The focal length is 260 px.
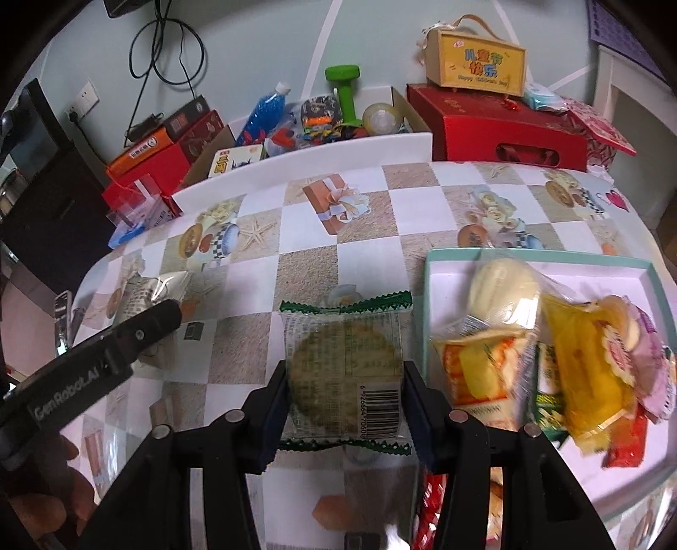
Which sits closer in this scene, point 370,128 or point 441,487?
point 441,487

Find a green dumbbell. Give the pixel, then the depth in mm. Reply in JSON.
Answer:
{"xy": [345, 93], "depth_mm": 427}

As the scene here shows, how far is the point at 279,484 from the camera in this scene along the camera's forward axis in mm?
150

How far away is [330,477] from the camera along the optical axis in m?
0.15

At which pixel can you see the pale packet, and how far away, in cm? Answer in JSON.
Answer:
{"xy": [148, 288], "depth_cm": 12.5}

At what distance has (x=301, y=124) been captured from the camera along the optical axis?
455mm

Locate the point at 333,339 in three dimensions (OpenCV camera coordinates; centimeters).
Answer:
(-0.4, 1.8, 11.4)

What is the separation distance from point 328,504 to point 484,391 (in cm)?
12.8

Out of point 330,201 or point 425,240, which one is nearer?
point 425,240

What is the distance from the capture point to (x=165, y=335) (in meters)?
0.12

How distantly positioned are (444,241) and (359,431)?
19.6cm

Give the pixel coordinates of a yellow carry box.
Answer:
(476, 64)

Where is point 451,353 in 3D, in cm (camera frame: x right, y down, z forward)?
(6.6, 3.3, 14.6)

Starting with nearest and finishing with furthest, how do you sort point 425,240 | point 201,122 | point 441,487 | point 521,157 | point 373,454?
1. point 441,487
2. point 373,454
3. point 425,240
4. point 521,157
5. point 201,122

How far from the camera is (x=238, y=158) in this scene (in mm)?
405

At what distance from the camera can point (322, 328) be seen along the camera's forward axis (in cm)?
11.8

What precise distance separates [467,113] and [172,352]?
0.48 meters

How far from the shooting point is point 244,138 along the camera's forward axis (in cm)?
43.2

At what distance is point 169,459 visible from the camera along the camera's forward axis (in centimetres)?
5.1

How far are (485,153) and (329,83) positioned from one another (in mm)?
381
